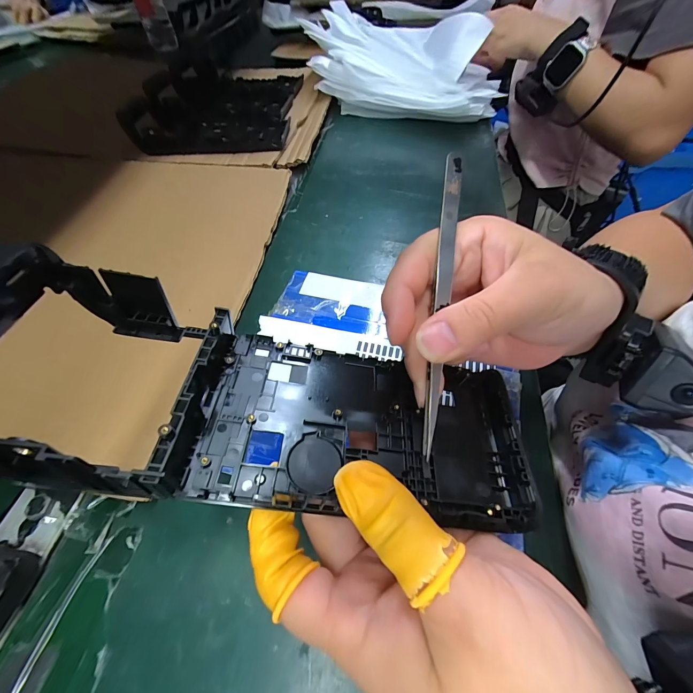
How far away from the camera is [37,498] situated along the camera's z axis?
0.639ft

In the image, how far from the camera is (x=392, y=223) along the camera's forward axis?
1.180 feet

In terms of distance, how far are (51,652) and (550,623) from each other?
0.780 ft

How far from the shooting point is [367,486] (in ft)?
0.326

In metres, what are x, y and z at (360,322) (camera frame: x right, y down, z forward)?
(0.012, -0.021, 0.269)

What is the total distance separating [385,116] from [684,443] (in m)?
0.579

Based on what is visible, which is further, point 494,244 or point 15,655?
point 15,655

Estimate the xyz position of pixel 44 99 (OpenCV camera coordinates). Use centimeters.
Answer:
(-92.4, -75.7, 94.6)

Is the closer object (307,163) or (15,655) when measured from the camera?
(15,655)

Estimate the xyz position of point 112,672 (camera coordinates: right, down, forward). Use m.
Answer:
(-0.119, 0.166, 0.157)

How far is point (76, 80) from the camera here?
2.989 feet

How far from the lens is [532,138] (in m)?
0.583

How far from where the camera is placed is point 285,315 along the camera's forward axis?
0.895ft

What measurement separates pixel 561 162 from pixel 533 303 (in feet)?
2.102

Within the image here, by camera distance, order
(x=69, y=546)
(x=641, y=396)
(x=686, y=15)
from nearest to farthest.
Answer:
(x=641, y=396) < (x=69, y=546) < (x=686, y=15)

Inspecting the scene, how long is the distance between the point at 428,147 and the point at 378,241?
257mm

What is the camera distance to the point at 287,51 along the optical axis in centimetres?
68.2

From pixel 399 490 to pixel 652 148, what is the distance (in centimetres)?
56.2

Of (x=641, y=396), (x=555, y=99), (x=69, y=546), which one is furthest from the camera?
(x=555, y=99)

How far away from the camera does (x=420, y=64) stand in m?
0.485

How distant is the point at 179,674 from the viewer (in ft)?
0.513

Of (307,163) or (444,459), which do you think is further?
(307,163)

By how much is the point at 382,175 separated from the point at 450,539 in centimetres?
44.1
